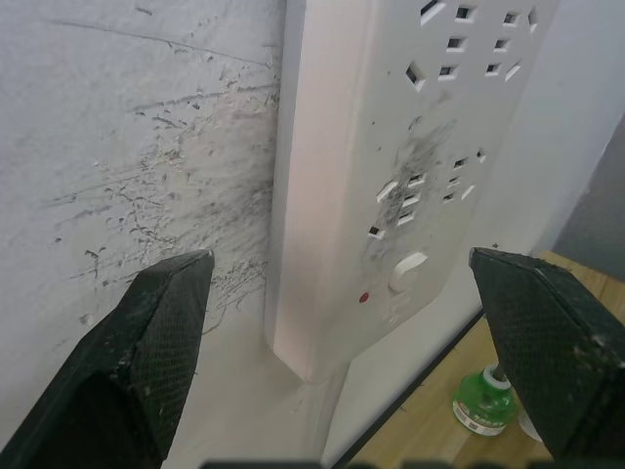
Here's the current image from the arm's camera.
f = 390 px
* **depth offset the switch at pixel <408, 272> relative to the spot at pixel <228, 115>:** 4 centimetres
* **direct distance the switch at pixel <408, 272>–the spot at pixel <579, 302>:** 7 centimetres
* **real distance the spot at pixel <409, 53> to the spot at pixel <532, 375>:** 7 centimetres
* **lens-to-spot at pixel <579, 302> distance:** 7 centimetres
